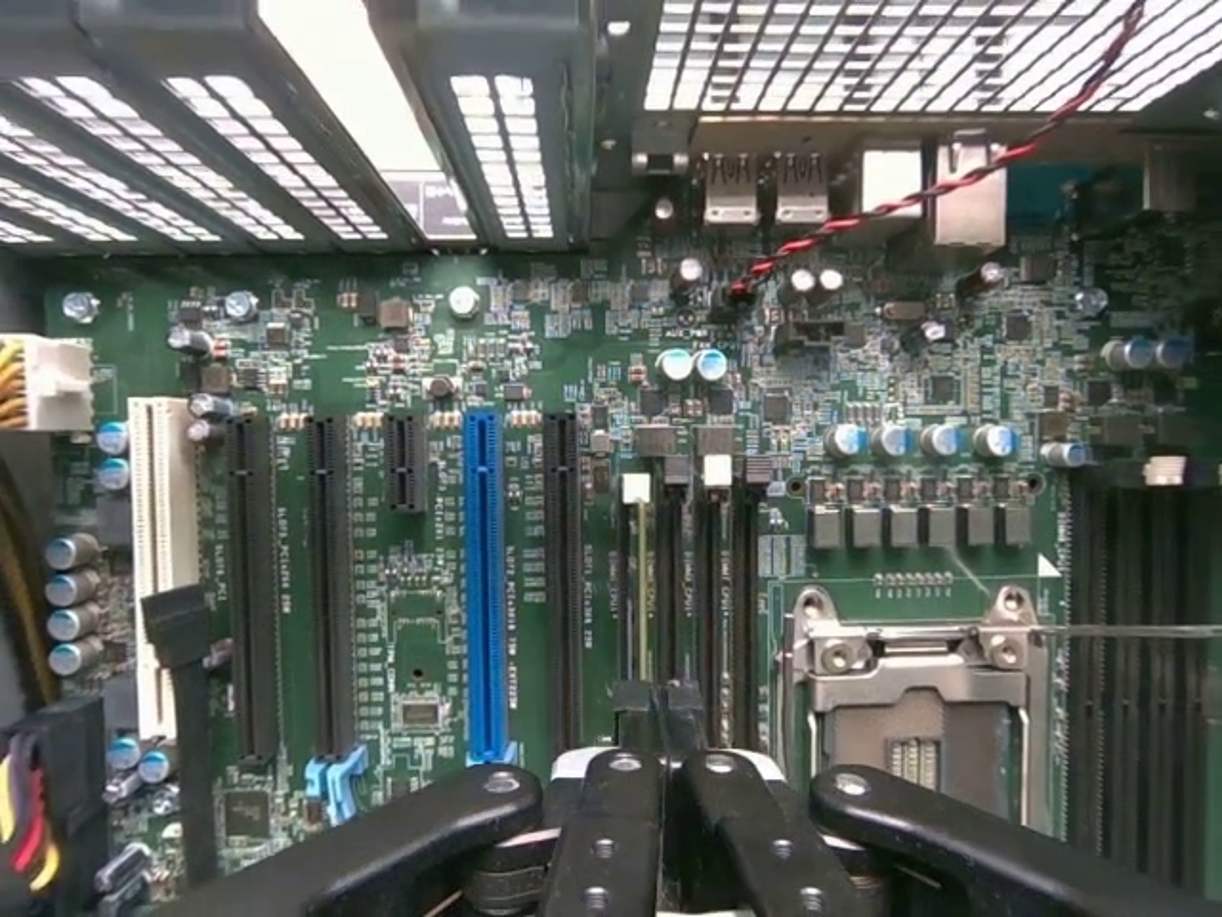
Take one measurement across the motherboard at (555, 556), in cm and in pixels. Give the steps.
Actual size ≈ 27.5 cm
Edges: (49, 583), (1071, 529)
Size in the image = sqrt((1071 - 49)^2 + (583 - 529)^2) = 1023 px
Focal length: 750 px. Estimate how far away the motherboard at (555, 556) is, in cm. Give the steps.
Distance = focal length * actual size / size in the image = 750 * 27.5 / 1023 = 20.2 cm
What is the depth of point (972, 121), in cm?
16.8
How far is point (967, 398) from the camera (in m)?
0.21
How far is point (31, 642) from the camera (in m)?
0.19
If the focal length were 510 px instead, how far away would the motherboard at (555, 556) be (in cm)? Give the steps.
Distance = focal length * actual size / size in the image = 510 * 27.5 / 1023 = 13.7 cm
